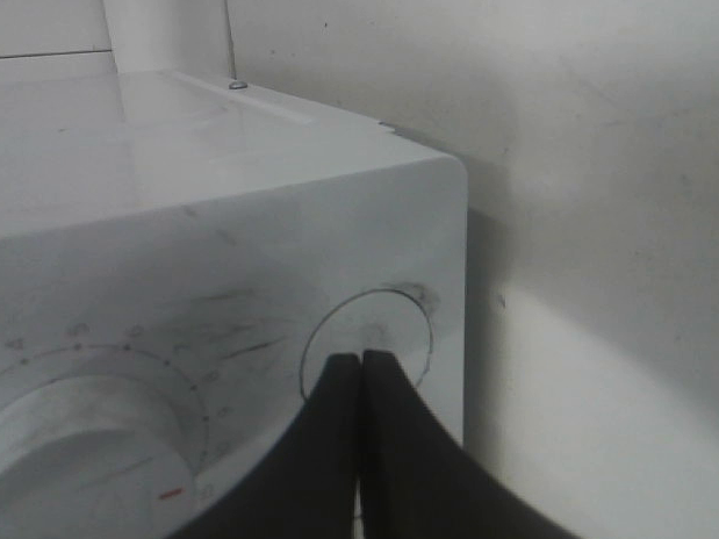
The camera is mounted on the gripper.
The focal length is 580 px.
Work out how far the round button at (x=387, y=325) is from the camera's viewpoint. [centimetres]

About 14.3 cm.

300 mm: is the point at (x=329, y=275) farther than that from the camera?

No.

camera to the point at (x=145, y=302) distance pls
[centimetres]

About 11.3 cm.

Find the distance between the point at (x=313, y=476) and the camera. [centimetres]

About 7.5 cm.

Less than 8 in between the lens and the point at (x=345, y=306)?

Yes.

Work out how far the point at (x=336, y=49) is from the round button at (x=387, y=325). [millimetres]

About 134 mm.

